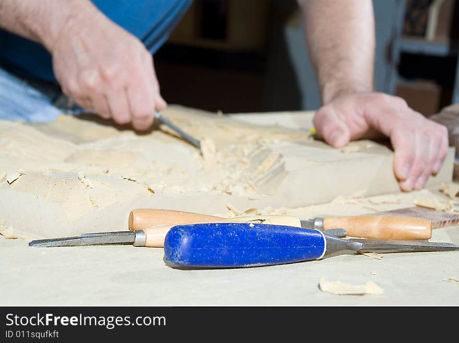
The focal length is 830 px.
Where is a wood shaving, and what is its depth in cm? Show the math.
Position in the image: (349, 288)
Edge pixels: (318, 285), (383, 291)
Size in pixels = sqrt((383 - 318)**2 + (291 - 285)**2) = 65 px
Real size ~ 4.7 cm
Distance from the camera = focal length * real size / size in pixels = 830 * 4.7 / 65 = 60.0 cm
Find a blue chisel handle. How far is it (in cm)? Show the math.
Position in the image: (241, 245)
Edge pixels: (164, 246), (325, 243)
Size in pixels = sqrt((325 - 164)**2 + (246 - 243)**2) = 161 px
Real size ~ 11.9 cm
Distance from the camera = focal length * real size / size in pixels = 830 * 11.9 / 161 = 61.3 cm
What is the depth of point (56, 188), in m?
0.68
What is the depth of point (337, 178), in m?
0.81
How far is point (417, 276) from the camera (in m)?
0.64
